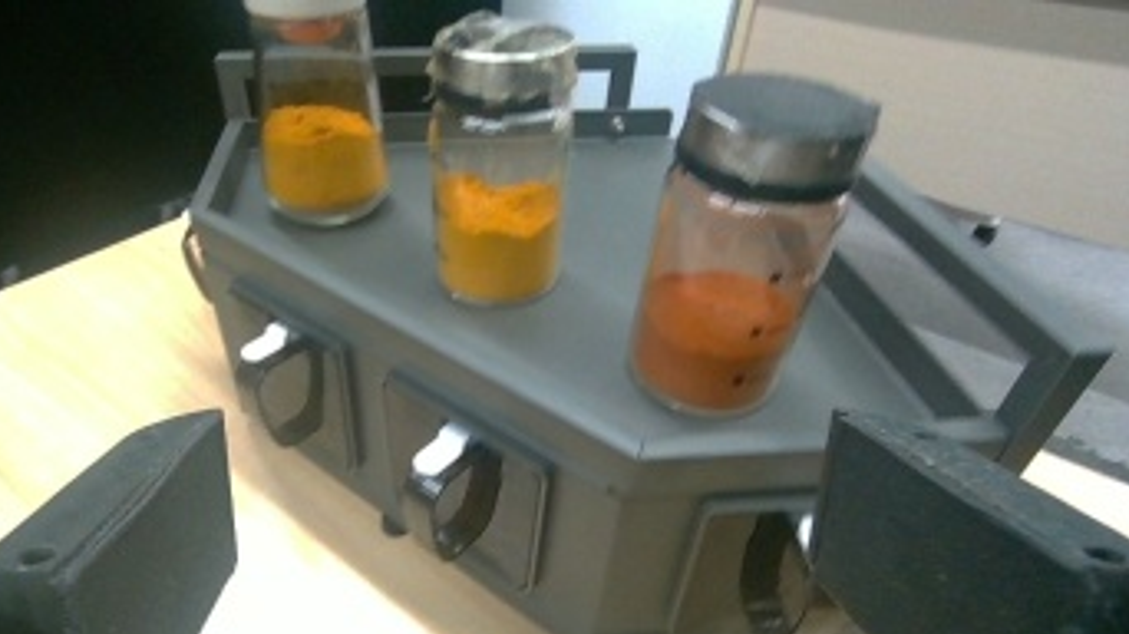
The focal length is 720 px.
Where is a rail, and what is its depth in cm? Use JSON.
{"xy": [995, 292], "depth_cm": 20.1}
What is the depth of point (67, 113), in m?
1.287
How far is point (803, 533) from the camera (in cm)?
23.7
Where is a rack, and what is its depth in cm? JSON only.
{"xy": [589, 381], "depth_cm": 28.1}
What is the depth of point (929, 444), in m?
0.085
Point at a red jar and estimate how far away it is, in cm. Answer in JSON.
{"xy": [734, 262], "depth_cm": 22.9}
